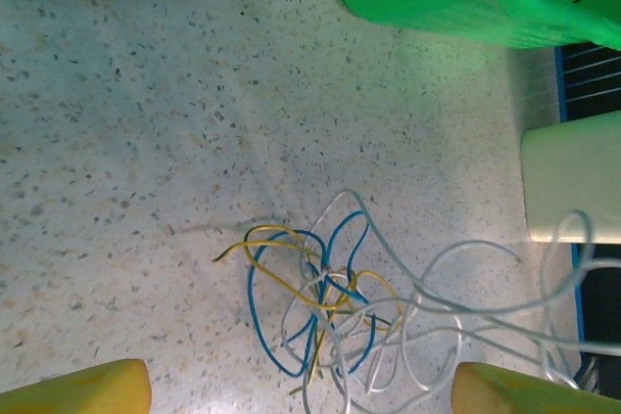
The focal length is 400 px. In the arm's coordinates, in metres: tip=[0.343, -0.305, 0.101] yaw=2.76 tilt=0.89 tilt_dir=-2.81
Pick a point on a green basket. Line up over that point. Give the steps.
Green basket: pixel (476, 11)
Where the gripper would land: (153, 332)
Offset right in the picture ~ 0.130 m
Offset up in the picture ~ 0.154 m
Picture right, in the arm's axes = (cos(yaw), sin(yaw)) = (cos(2.76), sin(2.76)) = (-0.928, 0.372)
Picture up, in the arm's axes = (-sin(yaw), cos(yaw)) = (-0.372, -0.928)
Move = offset right * picture right + offset up * picture up = 0.130 * (-0.928, 0.372) + 0.154 * (-0.372, -0.928) = (-0.178, -0.095) m
Target = tip + move = (0.343, -0.305) + (-0.178, -0.095) = (0.165, -0.400) m
Distance to move = sqrt((-0.178)**2 + (-0.095)**2) = 0.202 m
Lined up before moving (within 0.02 m)? 0.202 >= 0.02, so no
